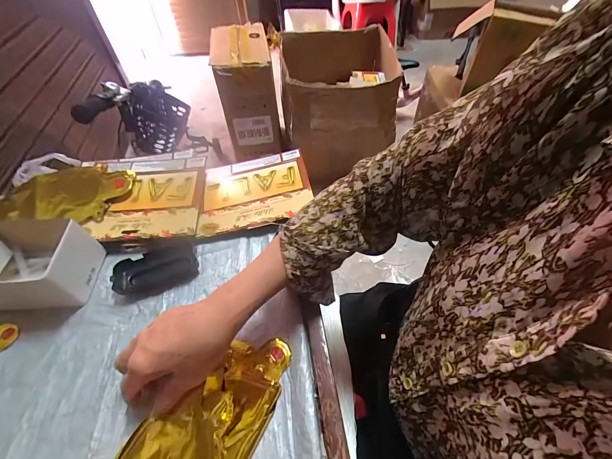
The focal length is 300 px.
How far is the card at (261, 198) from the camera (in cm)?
51.6
